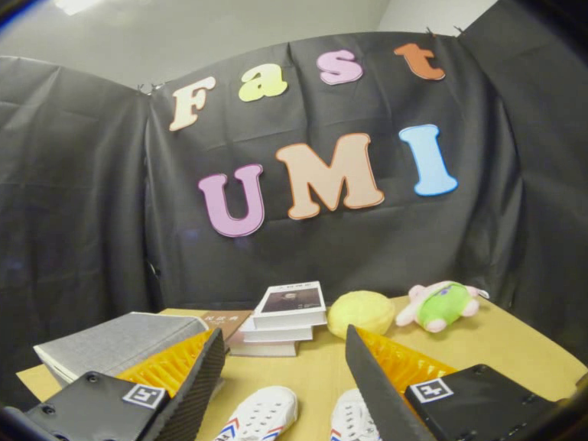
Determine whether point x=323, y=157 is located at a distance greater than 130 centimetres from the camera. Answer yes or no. No
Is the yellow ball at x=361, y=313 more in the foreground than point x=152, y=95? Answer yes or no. Yes
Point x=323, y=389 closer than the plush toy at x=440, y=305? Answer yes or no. Yes
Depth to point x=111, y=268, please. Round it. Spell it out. Ninety-two centimetres
